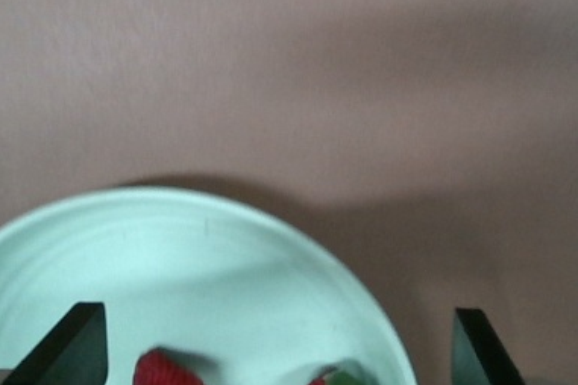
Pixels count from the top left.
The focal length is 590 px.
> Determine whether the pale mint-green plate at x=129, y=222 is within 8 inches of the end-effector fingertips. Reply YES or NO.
YES
